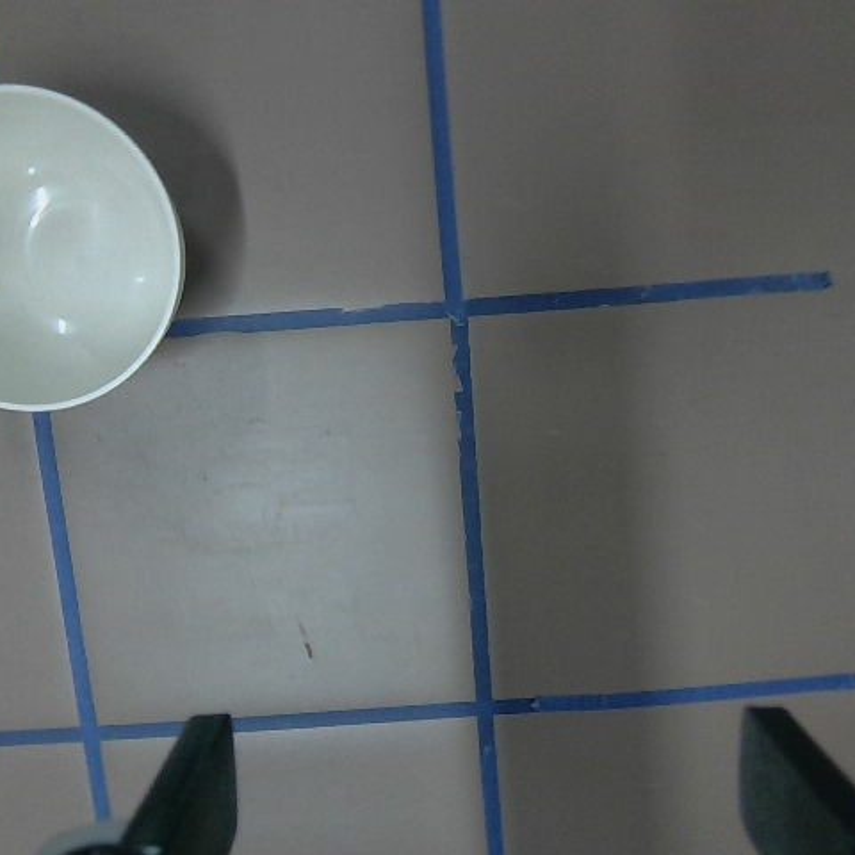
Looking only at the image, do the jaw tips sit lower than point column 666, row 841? No.
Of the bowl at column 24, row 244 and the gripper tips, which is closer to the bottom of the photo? The gripper tips.
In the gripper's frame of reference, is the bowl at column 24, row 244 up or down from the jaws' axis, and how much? 12.5 centimetres up.
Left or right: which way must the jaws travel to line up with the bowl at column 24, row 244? Left.
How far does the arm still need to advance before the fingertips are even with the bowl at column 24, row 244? 30.0 centimetres.
